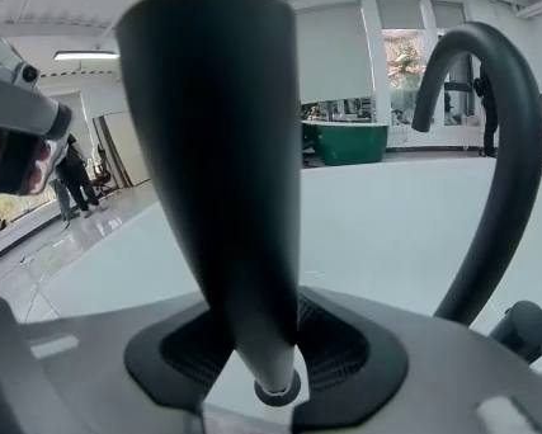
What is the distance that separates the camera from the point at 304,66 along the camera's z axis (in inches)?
100.36

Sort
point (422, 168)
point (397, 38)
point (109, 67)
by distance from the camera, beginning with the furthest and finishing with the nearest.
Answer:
point (109, 67)
point (397, 38)
point (422, 168)

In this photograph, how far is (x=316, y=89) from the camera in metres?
2.720

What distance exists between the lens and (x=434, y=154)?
2.402m

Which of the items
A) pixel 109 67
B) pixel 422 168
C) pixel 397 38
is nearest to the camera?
pixel 422 168

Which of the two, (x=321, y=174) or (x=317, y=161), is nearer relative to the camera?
(x=321, y=174)

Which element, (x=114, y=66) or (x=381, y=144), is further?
(x=114, y=66)

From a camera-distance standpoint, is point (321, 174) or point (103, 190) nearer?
point (321, 174)

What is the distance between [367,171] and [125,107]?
556.3 cm

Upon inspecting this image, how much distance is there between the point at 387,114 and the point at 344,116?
28.42 inches

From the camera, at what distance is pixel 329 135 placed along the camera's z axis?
2.358m

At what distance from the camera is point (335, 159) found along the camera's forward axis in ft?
8.279

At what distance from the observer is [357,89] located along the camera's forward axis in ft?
8.352

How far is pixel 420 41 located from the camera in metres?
1.780

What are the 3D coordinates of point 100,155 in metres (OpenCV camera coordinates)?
(-3.798, -1.270, 3.266)

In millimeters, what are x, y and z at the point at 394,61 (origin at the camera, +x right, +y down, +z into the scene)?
(1976, -2394, 2123)

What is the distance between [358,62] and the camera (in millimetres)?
2298

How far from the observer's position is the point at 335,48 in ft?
7.438

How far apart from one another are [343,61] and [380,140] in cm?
147.6

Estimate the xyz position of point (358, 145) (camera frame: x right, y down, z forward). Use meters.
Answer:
(1.190, -0.948, 2.334)

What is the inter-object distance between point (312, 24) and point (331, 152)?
219.0 cm

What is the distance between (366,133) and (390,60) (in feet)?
4.870

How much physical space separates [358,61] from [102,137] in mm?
5383
